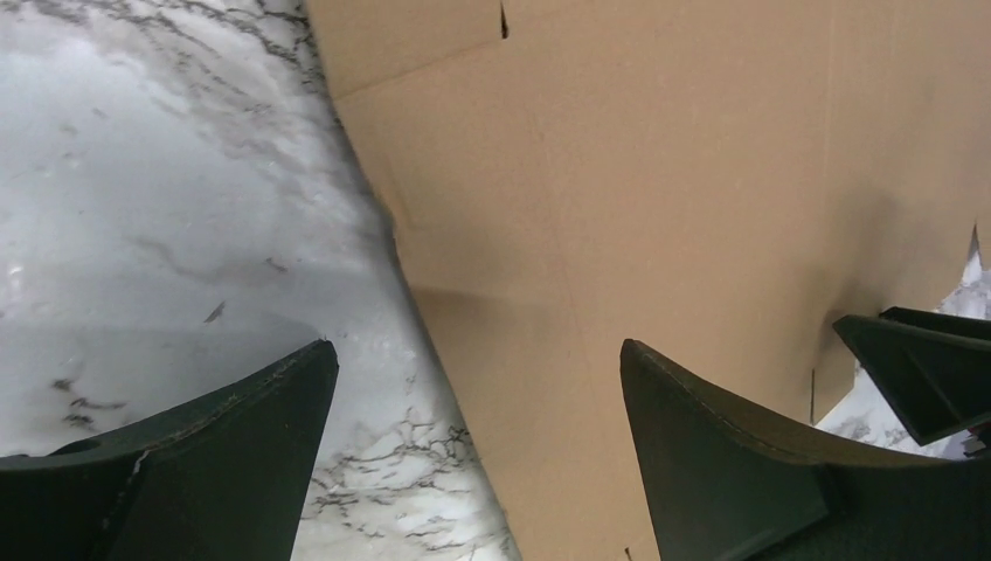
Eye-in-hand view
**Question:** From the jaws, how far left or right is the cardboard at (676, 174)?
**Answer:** Estimate: 81 millimetres to the right.

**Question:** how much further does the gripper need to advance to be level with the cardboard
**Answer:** I'd say 88 millimetres.

